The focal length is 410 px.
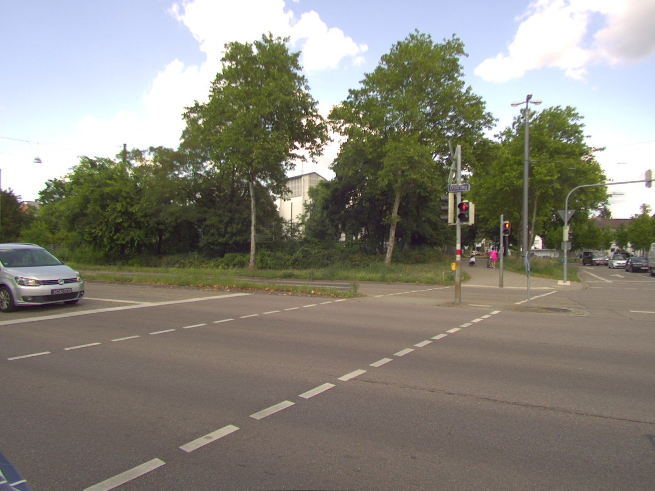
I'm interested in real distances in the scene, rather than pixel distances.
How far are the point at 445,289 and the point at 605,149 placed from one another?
23119 mm

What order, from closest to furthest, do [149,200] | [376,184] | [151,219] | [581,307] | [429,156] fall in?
[581,307] → [429,156] → [376,184] → [149,200] → [151,219]

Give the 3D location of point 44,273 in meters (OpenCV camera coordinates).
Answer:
(-6.91, 0.67, 9.66)

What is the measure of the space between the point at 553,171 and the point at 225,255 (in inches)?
1016

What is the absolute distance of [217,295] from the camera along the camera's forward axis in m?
13.0

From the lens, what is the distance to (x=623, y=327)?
823 centimetres

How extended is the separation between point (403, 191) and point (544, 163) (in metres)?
13.4

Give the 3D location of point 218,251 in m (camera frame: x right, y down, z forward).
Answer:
(-8.94, 0.50, 33.01)

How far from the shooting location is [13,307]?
929cm

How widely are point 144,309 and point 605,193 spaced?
34102 mm

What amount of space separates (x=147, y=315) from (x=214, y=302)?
2.32m

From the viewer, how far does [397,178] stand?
2206cm

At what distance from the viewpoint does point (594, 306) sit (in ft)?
38.5

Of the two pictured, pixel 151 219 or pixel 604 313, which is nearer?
pixel 604 313

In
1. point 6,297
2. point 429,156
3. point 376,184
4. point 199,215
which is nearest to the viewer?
point 6,297

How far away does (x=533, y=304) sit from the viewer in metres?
11.8

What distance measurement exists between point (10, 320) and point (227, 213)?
21727 millimetres

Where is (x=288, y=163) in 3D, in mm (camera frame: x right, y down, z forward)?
(-2784, -5693, 29165)

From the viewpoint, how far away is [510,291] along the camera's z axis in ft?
56.7

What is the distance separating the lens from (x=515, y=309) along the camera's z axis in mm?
10633

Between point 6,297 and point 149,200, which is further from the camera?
point 149,200

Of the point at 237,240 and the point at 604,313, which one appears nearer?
the point at 604,313

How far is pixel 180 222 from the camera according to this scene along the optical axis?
29197 mm
